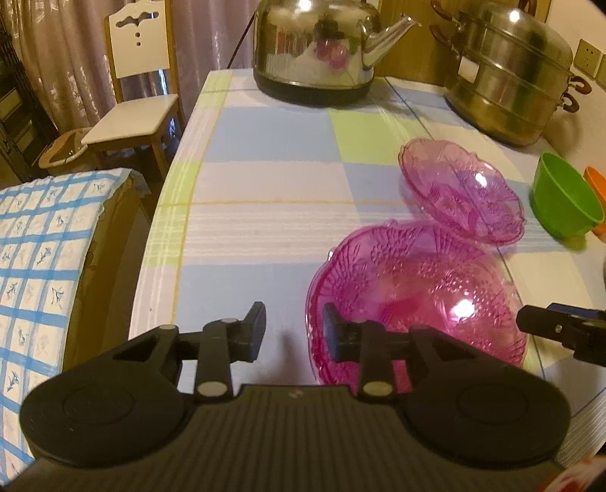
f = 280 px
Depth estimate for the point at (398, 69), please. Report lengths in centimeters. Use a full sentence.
In this image, the depth of the point at (398, 69) is roughly 55.7 centimeters.
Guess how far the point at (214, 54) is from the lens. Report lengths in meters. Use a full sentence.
From the viewpoint of this photo, the point at (214, 54) is 1.197 meters away.
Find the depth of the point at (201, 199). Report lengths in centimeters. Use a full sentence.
The distance from the camera to the point at (201, 199) is 29.6 centimeters.
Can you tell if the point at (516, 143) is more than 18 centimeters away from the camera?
yes
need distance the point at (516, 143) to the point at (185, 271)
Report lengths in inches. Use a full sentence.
In the real scene, the point at (516, 143) and the point at (185, 271) are separated by 24.5 inches, point to point.
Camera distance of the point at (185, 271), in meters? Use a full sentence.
Measured from the camera, the point at (185, 271) is 0.242 meters away.
